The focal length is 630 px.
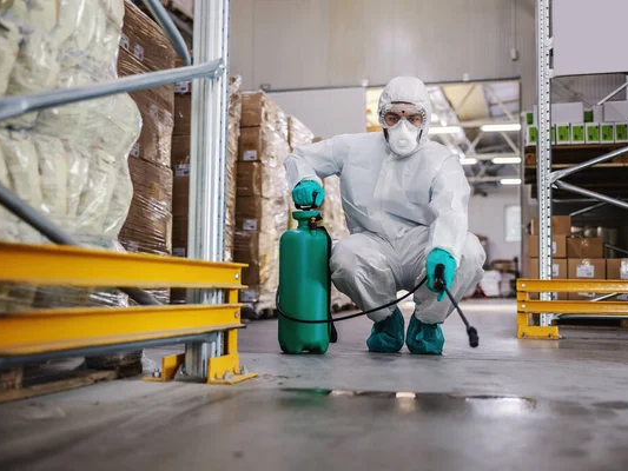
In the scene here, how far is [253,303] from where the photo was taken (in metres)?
6.03

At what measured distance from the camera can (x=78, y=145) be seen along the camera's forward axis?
2.33m

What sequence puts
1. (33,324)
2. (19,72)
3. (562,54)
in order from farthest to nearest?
(562,54)
(19,72)
(33,324)

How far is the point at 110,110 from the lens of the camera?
2435mm

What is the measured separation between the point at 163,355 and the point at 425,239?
5.12 ft

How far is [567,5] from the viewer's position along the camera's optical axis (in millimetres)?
4734

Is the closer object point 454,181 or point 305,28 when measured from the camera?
point 454,181

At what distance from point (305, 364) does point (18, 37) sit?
1755 mm

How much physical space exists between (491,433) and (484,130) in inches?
521

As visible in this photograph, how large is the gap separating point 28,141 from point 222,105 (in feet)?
2.51

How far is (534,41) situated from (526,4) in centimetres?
68

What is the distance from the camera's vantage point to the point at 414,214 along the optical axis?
360cm

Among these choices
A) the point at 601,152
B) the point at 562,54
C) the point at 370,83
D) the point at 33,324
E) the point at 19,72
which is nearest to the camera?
the point at 33,324

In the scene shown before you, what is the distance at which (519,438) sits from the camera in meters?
1.56

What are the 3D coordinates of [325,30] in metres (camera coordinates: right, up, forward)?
(0.19, 3.37, 10.34)

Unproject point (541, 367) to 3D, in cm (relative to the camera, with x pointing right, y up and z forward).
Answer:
(103, -60, 285)

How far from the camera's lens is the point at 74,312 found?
1.62 metres

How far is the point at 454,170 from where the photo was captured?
11.3ft

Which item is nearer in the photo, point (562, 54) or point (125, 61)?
point (125, 61)

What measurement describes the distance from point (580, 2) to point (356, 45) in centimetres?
580

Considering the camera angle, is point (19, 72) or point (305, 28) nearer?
point (19, 72)

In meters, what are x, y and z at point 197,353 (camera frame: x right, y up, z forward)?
(-0.45, -0.46, 2.44)

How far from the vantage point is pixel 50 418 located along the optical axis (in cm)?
174
